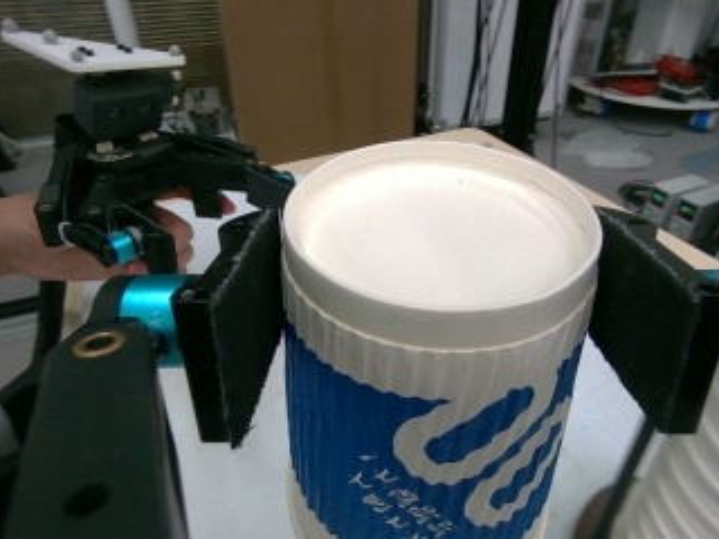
Q1. Depth check: is pixel (610, 41) in front of pixel (419, 360) from the camera's point of view?
A1. no

Q2. Let me know the depth of pixel (708, 423). Give it in inches.
A2. 6.5 in

Q3. How far is pixel (668, 416) from where the picture was taken (inches)?
A3. 3.0 in

Q4. Estimate how far from the lens pixel (565, 48) is. Give it in inches.
A4. 83.6 in

